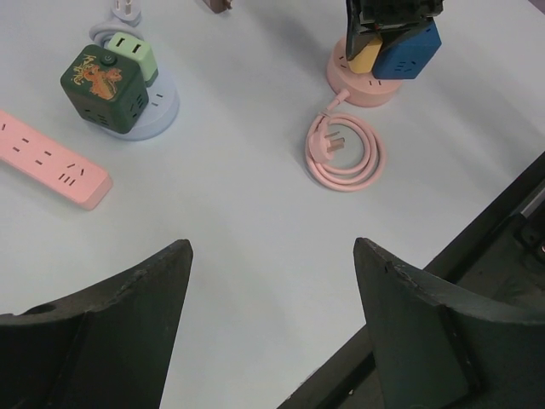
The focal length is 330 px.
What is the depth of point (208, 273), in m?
0.352
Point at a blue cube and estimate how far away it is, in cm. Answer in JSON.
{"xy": [402, 61], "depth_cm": 40.2}
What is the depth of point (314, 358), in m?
0.340
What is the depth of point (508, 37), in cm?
52.6
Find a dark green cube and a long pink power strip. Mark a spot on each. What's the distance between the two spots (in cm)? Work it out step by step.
Dark green cube: at (103, 83), depth ≈ 30.7 cm
Long pink power strip: at (69, 174), depth ≈ 33.9 cm
Difference in the image plane ≈ 9.6 cm
Depth difference = 33.9 - 30.7 = 3.2 cm
Distance = √(difference in the image plane² + depth difference²) = √(9.6² + 3.2²) = 10.1 cm
